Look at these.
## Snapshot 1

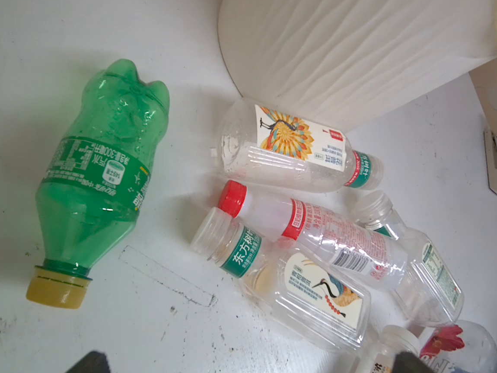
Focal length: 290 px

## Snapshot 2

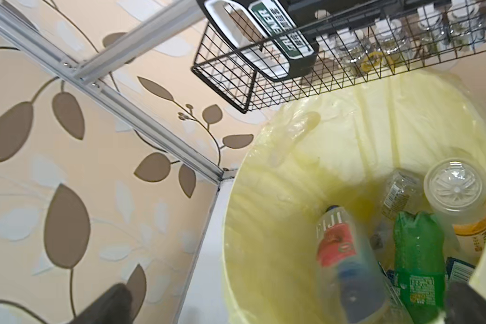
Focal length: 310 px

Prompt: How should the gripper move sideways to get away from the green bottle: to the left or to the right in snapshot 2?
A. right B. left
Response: B. left

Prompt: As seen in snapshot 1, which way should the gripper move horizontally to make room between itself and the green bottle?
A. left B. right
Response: B. right

